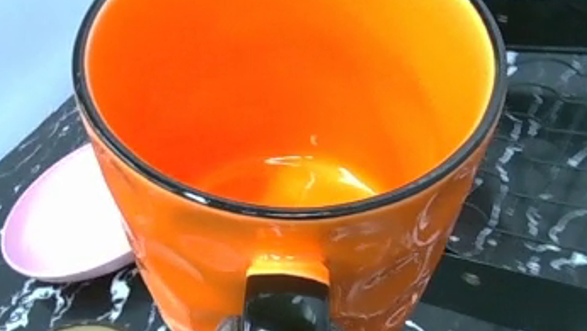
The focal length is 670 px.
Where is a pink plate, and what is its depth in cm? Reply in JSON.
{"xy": [63, 235], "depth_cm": 61.5}
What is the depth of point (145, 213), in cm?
12.6
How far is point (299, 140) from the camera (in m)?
0.195
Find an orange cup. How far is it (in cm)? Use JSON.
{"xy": [292, 82], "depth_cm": 18.2}
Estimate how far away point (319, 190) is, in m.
0.198
